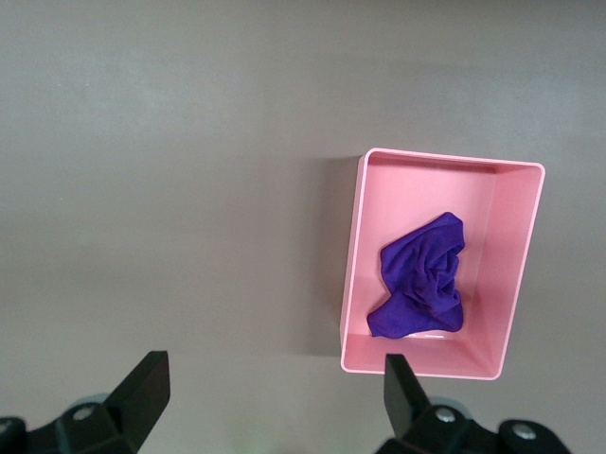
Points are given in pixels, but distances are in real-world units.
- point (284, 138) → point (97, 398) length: 56.0 cm
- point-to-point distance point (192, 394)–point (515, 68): 75.3 cm
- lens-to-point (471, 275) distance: 61.3 cm
